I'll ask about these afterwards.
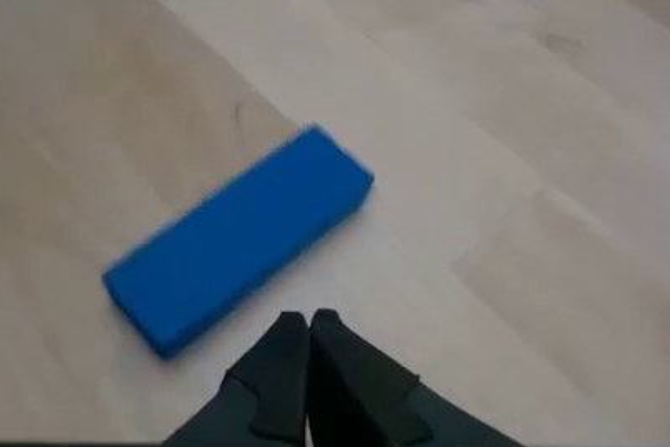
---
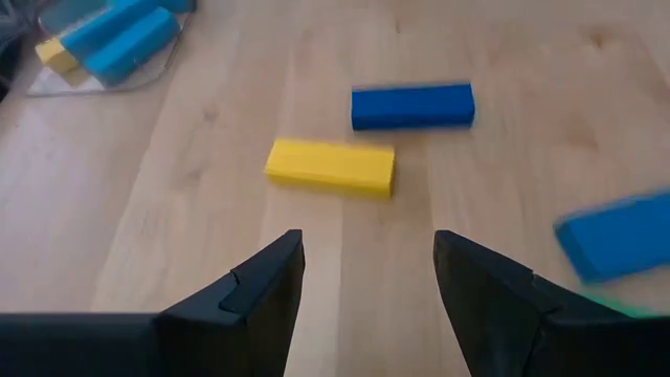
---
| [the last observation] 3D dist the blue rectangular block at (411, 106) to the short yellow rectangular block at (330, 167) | 6.0 cm |
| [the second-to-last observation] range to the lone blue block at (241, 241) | 13.5 cm |
